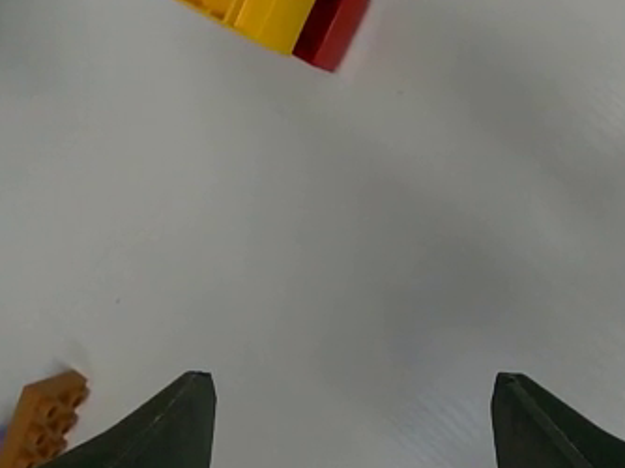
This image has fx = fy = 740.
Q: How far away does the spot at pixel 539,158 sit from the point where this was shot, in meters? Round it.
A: roughly 0.26 metres
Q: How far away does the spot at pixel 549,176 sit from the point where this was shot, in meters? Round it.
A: roughly 0.26 metres
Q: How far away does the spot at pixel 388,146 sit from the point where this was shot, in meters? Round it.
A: roughly 0.29 metres
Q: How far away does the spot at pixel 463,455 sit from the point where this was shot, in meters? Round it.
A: roughly 0.28 metres
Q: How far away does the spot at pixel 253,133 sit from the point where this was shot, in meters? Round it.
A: roughly 0.31 metres
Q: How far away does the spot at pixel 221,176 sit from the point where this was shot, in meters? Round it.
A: roughly 0.32 metres
